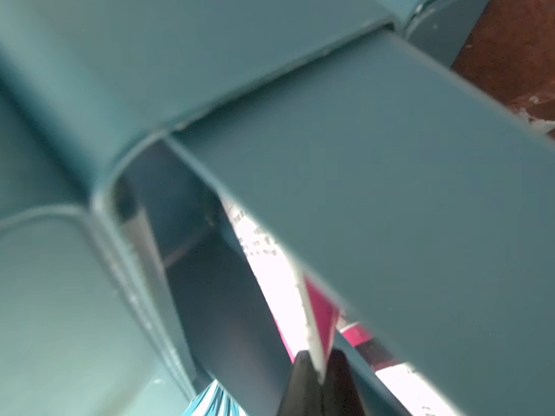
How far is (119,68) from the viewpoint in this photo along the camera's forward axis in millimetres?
57

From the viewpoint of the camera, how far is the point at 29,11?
0.06 metres

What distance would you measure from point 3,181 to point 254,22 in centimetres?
4.8

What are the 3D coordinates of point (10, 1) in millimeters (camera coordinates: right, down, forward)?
(-46, -34, 63)

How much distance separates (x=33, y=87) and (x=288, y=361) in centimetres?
18.7

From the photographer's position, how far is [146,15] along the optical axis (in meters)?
0.06

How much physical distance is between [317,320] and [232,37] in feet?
0.20

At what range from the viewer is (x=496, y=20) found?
0.407 feet

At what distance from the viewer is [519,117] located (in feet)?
0.45

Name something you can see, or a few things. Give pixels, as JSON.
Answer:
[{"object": "seed bag", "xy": [276, 273]}]

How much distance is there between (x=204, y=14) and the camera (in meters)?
0.07

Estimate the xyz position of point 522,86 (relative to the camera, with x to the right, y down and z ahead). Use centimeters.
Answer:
(10.4, -4.8, 13.0)

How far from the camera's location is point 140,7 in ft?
0.21

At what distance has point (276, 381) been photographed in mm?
203

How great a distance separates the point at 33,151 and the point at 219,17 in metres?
0.04
